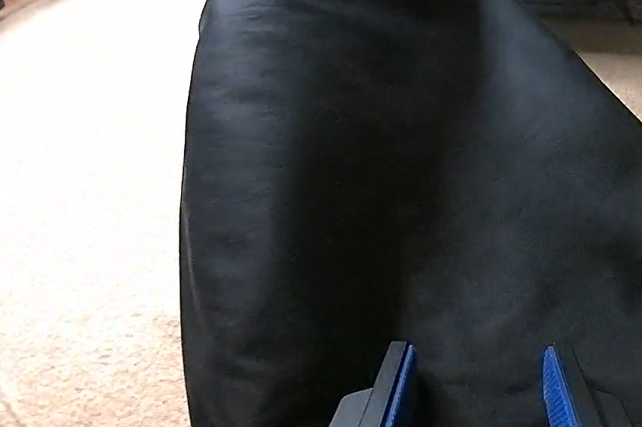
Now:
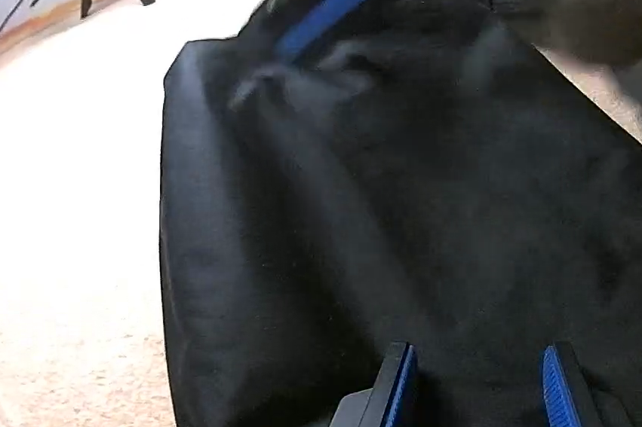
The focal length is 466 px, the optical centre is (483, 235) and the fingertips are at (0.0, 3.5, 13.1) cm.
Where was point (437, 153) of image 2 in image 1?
[473, 146]
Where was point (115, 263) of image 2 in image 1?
[125, 237]
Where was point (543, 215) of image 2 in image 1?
[574, 219]
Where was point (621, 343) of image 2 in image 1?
out of view
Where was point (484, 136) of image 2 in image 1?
[521, 133]
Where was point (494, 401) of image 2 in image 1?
[511, 406]
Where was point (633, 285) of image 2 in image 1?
out of view
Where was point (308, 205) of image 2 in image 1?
[337, 197]
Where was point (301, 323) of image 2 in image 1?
[327, 322]
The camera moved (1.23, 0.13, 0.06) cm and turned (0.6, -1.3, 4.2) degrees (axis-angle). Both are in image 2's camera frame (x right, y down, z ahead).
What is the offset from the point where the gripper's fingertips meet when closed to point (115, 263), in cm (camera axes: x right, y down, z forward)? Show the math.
Same point in image 1: (125, 237)
Lens distortion: too large to triangulate
Depth by eye ≈ 13.9 cm
Right of the camera ≈ -14.3 cm
Down from the camera ≈ 1.1 cm
Offset = (right, down, depth) - fingertips = (-14.3, 1.1, 13.9) - (0.0, 3.5, 13.1) = (-14.3, -2.4, 0.8) cm
If I closed now, would that point be between the fingertips? no
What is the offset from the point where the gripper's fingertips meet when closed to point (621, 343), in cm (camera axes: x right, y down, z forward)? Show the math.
Same point in image 1: out of view, so can't triangulate
Depth by eye ≈ 13.8 cm
Right of the camera ≈ 4.3 cm
Down from the camera ≈ 3.4 cm
Offset = (right, down, depth) - fingertips = (4.3, 3.4, 13.8) - (0.0, 3.5, 13.1) = (4.3, -0.1, 0.7) cm
If I closed now, would that point be between the fingertips? maybe
